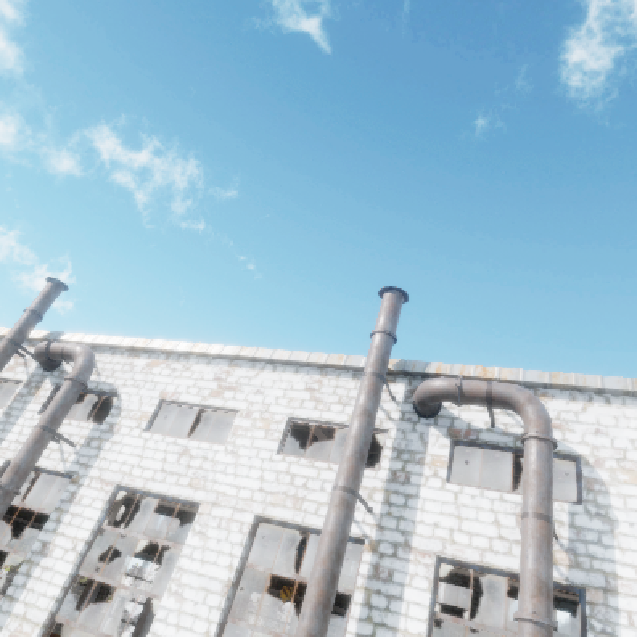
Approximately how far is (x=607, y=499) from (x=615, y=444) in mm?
1217

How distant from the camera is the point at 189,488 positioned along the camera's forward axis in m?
14.7

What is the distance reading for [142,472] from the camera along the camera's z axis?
15546 millimetres

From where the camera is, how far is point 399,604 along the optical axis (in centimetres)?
1149

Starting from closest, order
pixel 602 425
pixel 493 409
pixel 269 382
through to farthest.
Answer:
pixel 602 425
pixel 493 409
pixel 269 382

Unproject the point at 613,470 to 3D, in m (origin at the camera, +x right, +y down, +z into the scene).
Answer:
(6.42, 3.22, 11.33)

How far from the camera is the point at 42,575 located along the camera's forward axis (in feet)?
48.6

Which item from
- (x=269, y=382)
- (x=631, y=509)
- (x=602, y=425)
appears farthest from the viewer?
(x=269, y=382)

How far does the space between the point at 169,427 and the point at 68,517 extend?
371 inches

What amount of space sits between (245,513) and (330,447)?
6.26 m

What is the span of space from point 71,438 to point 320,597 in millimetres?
10002

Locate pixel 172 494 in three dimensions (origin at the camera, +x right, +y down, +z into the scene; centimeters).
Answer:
(-376, 451, 1480)

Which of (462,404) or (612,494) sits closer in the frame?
(612,494)

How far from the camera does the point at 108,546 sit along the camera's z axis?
34839mm

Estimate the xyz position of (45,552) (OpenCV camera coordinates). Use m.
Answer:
(-7.04, 5.95, 15.15)

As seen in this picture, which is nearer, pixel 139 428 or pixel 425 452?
pixel 425 452

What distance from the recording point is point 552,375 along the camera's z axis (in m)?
12.7

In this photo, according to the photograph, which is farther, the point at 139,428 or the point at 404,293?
the point at 139,428

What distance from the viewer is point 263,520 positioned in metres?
13.7

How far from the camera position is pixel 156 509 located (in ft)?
119

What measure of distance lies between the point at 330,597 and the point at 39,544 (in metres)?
8.81

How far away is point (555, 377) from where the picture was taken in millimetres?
12610

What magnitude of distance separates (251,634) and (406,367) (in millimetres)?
48405
